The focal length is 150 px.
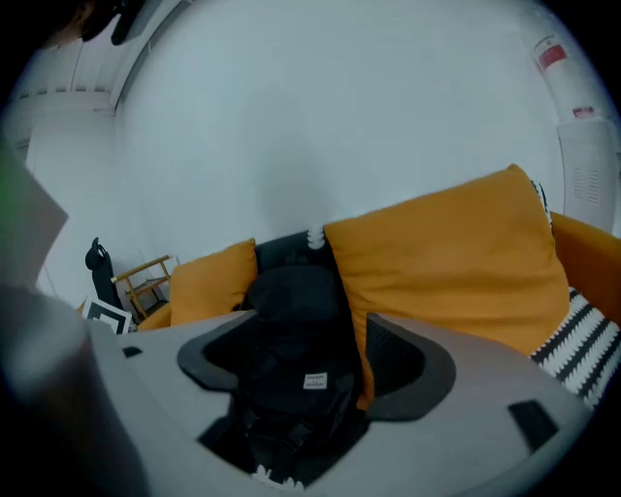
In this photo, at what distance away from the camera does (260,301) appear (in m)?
0.286

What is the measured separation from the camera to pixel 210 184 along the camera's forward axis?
471 mm

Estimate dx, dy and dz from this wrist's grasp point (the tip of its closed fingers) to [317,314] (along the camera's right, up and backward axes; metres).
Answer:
(0.022, -0.082, -0.157)

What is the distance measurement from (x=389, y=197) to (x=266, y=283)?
36.6 centimetres

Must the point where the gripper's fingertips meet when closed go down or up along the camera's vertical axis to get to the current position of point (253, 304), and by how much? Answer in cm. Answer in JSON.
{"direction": "down", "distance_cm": 7.8}

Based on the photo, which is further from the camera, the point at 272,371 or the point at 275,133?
the point at 275,133

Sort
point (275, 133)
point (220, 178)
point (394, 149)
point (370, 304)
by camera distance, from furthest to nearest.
point (220, 178) > point (275, 133) > point (394, 149) > point (370, 304)

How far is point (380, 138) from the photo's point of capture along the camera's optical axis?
0.961ft

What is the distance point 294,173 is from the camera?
38.2 cm

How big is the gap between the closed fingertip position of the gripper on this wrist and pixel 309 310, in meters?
0.173

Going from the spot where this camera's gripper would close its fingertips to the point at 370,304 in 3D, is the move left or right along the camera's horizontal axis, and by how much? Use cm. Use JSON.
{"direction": "right", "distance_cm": 10.9}

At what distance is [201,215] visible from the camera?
53.8cm

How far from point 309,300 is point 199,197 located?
59.6cm

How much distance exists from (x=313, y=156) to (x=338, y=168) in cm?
7.2

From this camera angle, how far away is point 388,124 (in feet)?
0.899

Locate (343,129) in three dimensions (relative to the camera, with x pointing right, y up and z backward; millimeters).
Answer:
(84, 290, -309)

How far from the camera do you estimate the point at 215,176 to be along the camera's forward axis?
45.2cm

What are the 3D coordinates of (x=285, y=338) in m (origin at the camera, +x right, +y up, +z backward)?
(-0.052, -0.202, -0.281)

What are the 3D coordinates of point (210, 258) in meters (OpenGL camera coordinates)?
(-0.323, -0.046, -0.420)

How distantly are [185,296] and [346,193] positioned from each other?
62.7cm

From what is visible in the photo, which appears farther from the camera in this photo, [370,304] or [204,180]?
[204,180]

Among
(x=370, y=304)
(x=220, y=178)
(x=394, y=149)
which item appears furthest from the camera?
(x=220, y=178)

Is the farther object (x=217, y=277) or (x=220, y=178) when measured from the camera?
(x=220, y=178)

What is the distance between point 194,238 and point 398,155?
2.808 feet

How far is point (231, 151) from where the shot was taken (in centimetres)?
40.5

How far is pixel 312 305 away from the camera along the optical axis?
266 millimetres

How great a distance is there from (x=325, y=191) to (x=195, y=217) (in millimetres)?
582
